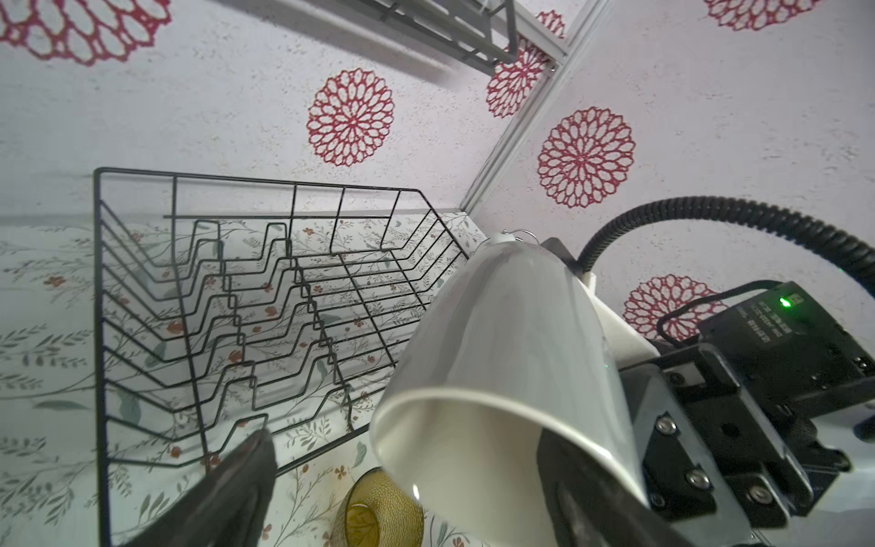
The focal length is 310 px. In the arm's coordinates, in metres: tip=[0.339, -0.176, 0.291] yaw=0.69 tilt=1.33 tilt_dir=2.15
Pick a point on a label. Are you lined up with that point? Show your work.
Label: at (771, 322)
Spot straight below the gripper: (395, 462)
Error right in the picture ~ 0.145 m
Error up in the picture ~ 0.048 m
Picture right, in the arm's axes = (cos(yaw), sin(yaw)) = (cos(0.69), sin(0.69)) = (0.771, 0.637)
Picture up, in the arm's axes = (-sin(yaw), cos(yaw)) = (-0.637, 0.771)
Move = error right * picture right + error up * picture up = 0.145 * (0.771, 0.637) + 0.048 * (-0.637, 0.771) = (0.081, 0.129) m
Goal = tip + move = (0.339, -0.176) + (0.081, 0.129) = (0.420, -0.047) m
Length of the move = sqrt(0.081**2 + 0.129**2) = 0.152 m
Lined up (within 0.02 m)? 0.152 >= 0.02, so no
